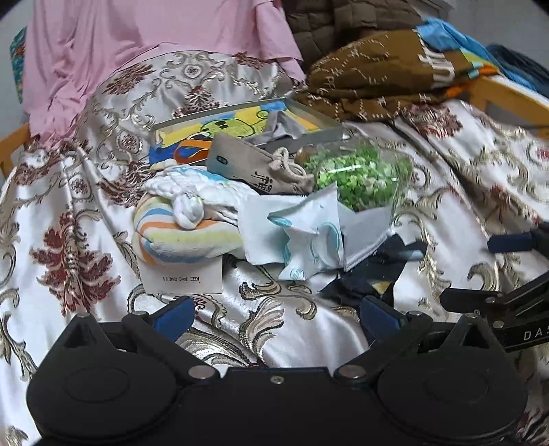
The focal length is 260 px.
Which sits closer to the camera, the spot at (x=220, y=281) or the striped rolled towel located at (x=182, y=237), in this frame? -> striped rolled towel located at (x=182, y=237)
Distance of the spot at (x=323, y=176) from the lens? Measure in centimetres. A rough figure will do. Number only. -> 30
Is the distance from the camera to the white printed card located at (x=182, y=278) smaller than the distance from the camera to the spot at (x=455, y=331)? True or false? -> false
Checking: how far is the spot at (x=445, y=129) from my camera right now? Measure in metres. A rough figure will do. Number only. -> 0.38
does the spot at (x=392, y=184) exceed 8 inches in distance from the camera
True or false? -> true
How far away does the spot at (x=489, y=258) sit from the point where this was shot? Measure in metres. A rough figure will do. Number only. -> 0.20
